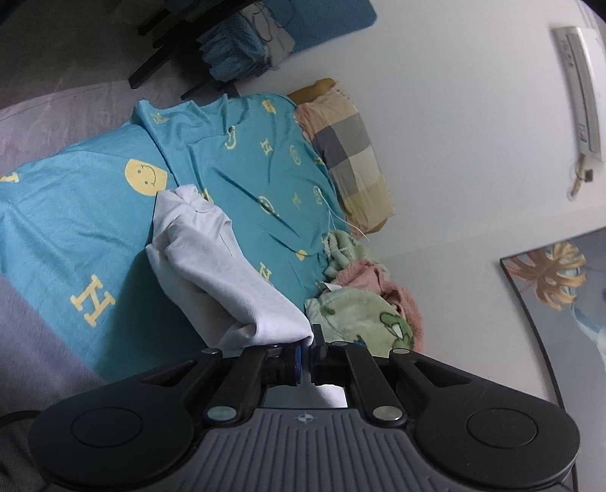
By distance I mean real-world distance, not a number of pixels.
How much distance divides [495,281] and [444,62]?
1.146 metres

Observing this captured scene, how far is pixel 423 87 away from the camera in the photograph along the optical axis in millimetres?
1136

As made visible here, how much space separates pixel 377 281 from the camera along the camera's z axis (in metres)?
0.935

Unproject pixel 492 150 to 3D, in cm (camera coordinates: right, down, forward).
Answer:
(103.0, -62.8, 122.1)

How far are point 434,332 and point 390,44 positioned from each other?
1.415 m

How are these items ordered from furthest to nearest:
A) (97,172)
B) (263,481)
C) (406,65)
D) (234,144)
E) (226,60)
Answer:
(406,65) > (226,60) > (234,144) > (97,172) > (263,481)

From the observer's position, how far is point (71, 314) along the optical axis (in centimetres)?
21.6

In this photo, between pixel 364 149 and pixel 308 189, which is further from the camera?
pixel 364 149

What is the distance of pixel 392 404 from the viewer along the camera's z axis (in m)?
0.064

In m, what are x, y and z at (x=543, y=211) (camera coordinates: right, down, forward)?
(1.504, -0.335, 1.289)

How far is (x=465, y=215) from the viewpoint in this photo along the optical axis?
58.04 inches

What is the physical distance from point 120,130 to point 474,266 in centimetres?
158.8

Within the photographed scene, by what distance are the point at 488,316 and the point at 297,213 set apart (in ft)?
3.135

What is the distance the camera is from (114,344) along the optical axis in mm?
257

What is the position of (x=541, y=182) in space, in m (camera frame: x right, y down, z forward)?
(1.426, -0.494, 1.206)

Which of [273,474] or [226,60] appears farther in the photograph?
[226,60]

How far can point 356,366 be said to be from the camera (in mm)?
87

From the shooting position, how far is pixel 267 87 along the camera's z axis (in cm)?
128.6

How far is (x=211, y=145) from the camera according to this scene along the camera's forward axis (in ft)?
1.611

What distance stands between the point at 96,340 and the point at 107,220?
0.469ft

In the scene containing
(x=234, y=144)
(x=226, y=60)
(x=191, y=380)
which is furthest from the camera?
(x=226, y=60)

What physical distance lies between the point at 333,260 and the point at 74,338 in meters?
0.896
